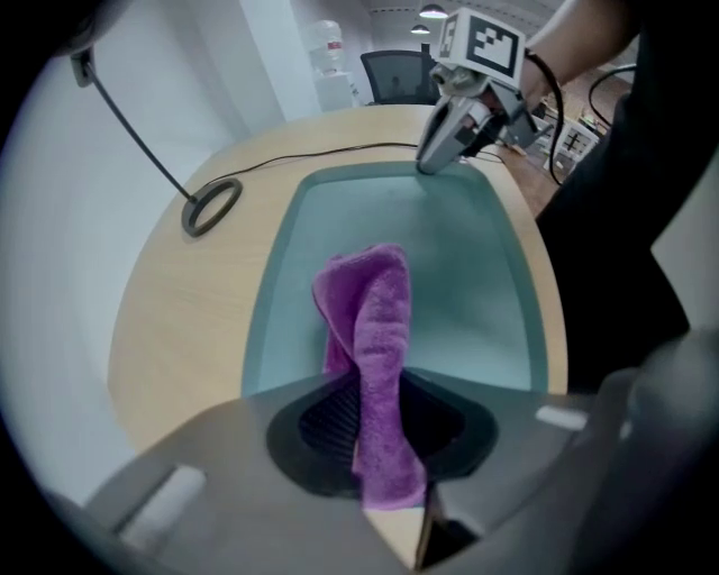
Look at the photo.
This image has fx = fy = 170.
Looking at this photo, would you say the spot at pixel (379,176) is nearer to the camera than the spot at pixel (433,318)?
No
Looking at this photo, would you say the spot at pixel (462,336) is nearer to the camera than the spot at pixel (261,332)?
Yes
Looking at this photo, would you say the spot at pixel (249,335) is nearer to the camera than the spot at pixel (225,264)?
Yes
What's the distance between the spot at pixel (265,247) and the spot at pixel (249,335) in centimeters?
I'd say 10.2 cm.
